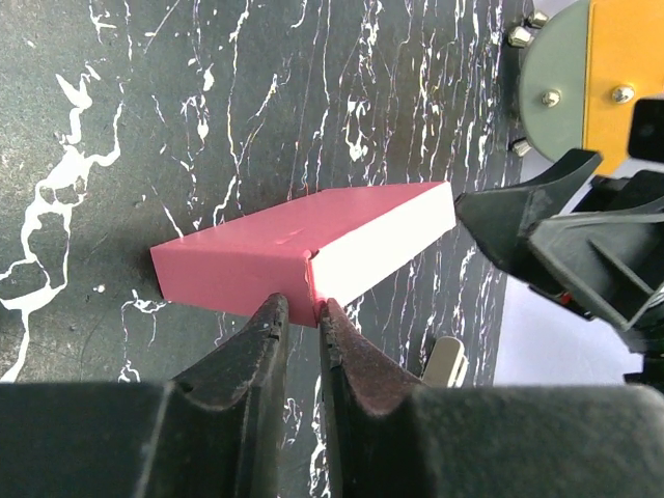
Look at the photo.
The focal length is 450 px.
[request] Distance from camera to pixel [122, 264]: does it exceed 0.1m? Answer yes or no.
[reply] Yes.
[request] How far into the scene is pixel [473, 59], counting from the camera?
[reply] Roughly 0.502m.
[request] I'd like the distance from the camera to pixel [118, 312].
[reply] Roughly 0.171m.
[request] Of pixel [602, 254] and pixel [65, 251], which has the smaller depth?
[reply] Pixel [65, 251].
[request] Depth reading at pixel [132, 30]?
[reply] Roughly 0.165m.
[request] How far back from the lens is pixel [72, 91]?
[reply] Roughly 0.149m.
